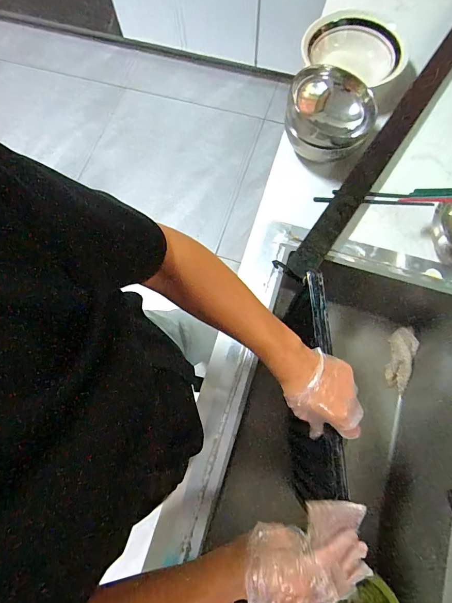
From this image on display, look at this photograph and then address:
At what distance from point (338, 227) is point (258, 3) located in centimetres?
178.1

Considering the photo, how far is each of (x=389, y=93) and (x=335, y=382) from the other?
0.652 meters

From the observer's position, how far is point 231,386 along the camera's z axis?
60.1 cm

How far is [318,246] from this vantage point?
25.75 inches

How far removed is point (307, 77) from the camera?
0.650m

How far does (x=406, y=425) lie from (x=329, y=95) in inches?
28.34

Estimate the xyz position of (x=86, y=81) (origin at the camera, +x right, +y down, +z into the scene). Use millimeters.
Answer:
(-812, -1282, 1878)

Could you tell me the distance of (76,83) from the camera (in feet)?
6.253

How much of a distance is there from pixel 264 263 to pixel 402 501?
542 mm

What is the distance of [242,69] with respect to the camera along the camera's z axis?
1736 millimetres

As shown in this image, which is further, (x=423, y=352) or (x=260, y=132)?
(x=260, y=132)

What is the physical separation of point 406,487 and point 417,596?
6.89 inches

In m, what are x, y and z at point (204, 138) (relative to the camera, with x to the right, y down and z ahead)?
(-0.115, -0.864, 1.733)

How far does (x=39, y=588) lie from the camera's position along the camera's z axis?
1.051 feet

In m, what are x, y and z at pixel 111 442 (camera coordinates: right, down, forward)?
(-0.146, 0.176, 0.420)

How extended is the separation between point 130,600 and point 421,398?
692 mm

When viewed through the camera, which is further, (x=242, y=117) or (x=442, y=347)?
(x=242, y=117)

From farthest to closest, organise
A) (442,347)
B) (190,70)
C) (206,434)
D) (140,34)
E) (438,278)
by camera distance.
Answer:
1. (140,34)
2. (190,70)
3. (442,347)
4. (438,278)
5. (206,434)

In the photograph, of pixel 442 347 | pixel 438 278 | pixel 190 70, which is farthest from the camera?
pixel 190 70

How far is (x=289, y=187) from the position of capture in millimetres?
708

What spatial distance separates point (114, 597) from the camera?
34.8 cm

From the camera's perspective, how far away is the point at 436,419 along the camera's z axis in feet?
2.408

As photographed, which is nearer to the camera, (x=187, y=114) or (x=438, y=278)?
(x=438, y=278)
